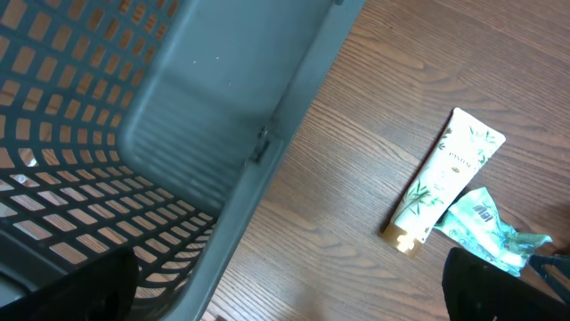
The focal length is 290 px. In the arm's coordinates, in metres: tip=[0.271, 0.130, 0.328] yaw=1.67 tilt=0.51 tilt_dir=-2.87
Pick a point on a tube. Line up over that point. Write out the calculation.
Tube: pixel (469, 142)
Spot straight below the gripper: (307, 195)
Gap right in the picture ≈ 0.221 m
Gap up in the picture ≈ 0.078 m
Picture right, in the arm's axes = (cos(yaw), sin(yaw)) = (cos(1.67), sin(1.67)) = (-0.099, 0.995)
Picture up, in the arm's axes = (-sin(yaw), cos(yaw)) = (-0.995, -0.099)
Move = gap right * picture right + gap up * picture up = 0.221 * (-0.099, 0.995) + 0.078 * (-0.995, -0.099) = (-0.099, 0.212) m
Goal = tip + move = (0.271, 0.130) + (-0.099, 0.212) = (0.172, 0.342) m
Distance to move = sqrt((-0.099)^2 + 0.212^2) = 0.234 m
Lined up to begin with (within 0.02 m)? 0.234 >= 0.02, so no
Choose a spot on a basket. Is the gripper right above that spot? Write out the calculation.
Basket: pixel (158, 88)
Spot straight below the gripper: (307, 195)
Gap right in the picture ≈ -0.240 m
Gap up in the picture ≈ 0.166 m
Picture right, in the arm's axes = (cos(yaw), sin(yaw)) = (cos(1.67), sin(1.67)) = (-0.099, 0.995)
Picture up, in the arm's axes = (-sin(yaw), cos(yaw)) = (-0.995, -0.099)
Move = gap right * picture right + gap up * picture up = -0.240 * (-0.099, 0.995) + 0.166 * (-0.995, -0.099) = (-0.141, -0.255) m
Goal = tip + move = (0.271, 0.130) + (-0.141, -0.255) = (0.130, -0.125) m
Distance to move = sqrt((-0.141)^2 + (-0.255)^2) = 0.291 m
Lined up (within 0.02 m)? 0.291 >= 0.02, so no
